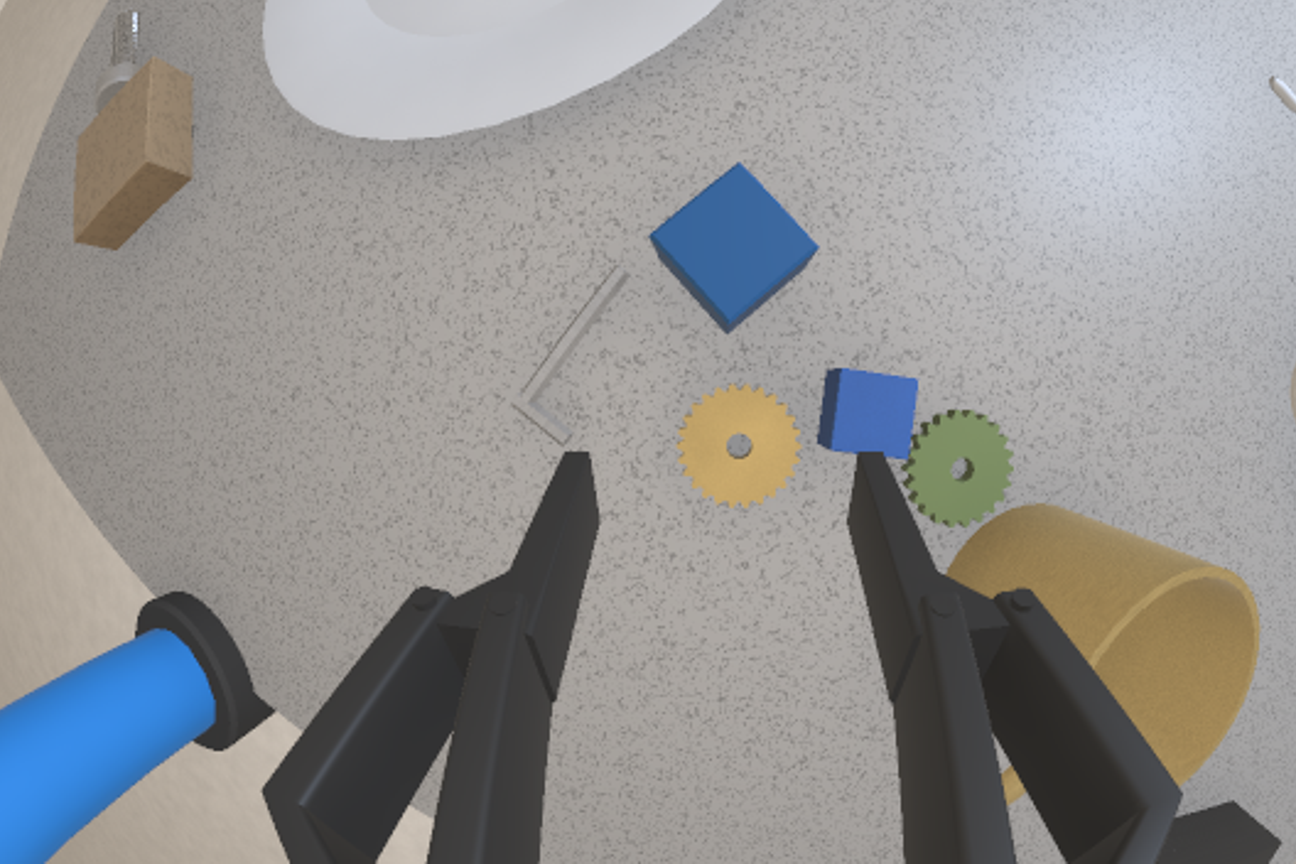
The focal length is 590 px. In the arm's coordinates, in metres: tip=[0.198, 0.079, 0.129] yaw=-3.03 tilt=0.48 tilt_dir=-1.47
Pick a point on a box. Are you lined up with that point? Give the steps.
Box: at (133, 155)
Going straight down, the gripper lands at: (722, 458)
Gap right in the image ≈ -0.290 m
Gap up in the image ≈ 0.146 m
Image right, in the arm's axes = (cos(yaw), sin(yaw)) = (cos(-3.03), sin(-3.03)) = (-0.994, -0.111)
Image up, in the arm's axes = (-sin(yaw), cos(yaw)) = (0.111, -0.994)
Move = gap right × image right + gap up × image up = -0.290 × (-0.994, -0.111) + 0.146 × (0.111, -0.994) = (0.304, -0.113) m
Target = tip + move = (0.198, 0.079) + (0.304, -0.113) = (0.502, -0.034) m
Distance to move = √(0.304² + (-0.113)²) = 0.324 m
Lined up (within 0.02 m)? 0.324 ≥ 0.02, so no
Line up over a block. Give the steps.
Block: at (867, 413)
Going straight down, the gripper lands at: (722, 458)
Gap right in the image ≈ 0.045 m
Gap up in the image ≈ 0.016 m
Image right, in the arm's axes = (cos(yaw), sin(yaw)) = (cos(-3.03), sin(-3.03)) = (-0.994, -0.111)
Image up, in the arm's axes = (-sin(yaw), cos(yaw)) = (0.111, -0.994)
Move = gap right × image right + gap up × image up = 0.045 × (-0.994, -0.111) + 0.016 × (0.111, -0.994) = (-0.043, -0.021) m
Target = tip + move = (0.198, 0.079) + (-0.043, -0.021) = (0.155, 0.058) m
Distance to move = √((-0.043)² + (-0.021)²) = 0.048 m
Lined up before the move (within 0.02 m)? 0.048 ≥ 0.02, so no
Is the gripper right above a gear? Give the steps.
Gear: at (747, 467)
Going straight down, the gripper lands at: (722, 458)
Gap right in the image ≈ 0.009 m
Gap up in the image ≈ -0.003 m
Image right, in the arm's axes = (cos(yaw), sin(yaw)) = (cos(-3.03), sin(-3.03)) = (-0.994, -0.111)
Image up, in the arm's axes = (-sin(yaw), cos(yaw)) = (0.111, -0.994)
Move = gap right × image right + gap up × image up = 0.009 × (-0.994, -0.111) + (-0.003) × (0.111, -0.994) = (-0.009, 0.002) m
Target = tip + move = (0.198, 0.079) + (-0.009, 0.002) = (0.189, 0.081) m
Distance to move = √((-0.009)² + 0.002²) = 0.009 m
Lined up (within 0.02 m)? 0.009 < 0.02, so yes
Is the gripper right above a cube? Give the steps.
Cube: at (732, 246)
Going straight down, the gripper lands at: (722, 458)
Gap right in the image ≈ 0.003 m
Gap up in the image ≈ 0.066 m
Image right, in the arm's axes = (cos(yaw), sin(yaw)) = (cos(-3.03), sin(-3.03)) = (-0.994, -0.111)
Image up, in the arm's axes = (-sin(yaw), cos(yaw)) = (0.111, -0.994)
Move = gap right × image right + gap up × image up = 0.003 × (-0.994, -0.111) + 0.066 × (0.111, -0.994) = (0.004, -0.066) m
Target = tip + move = (0.198, 0.079) + (0.004, -0.066) = (0.202, 0.013) m
Distance to move = √(0.004² + (-0.066)²) = 0.066 m
Lined up (within 0.02 m)? 0.066 ≥ 0.02, so no
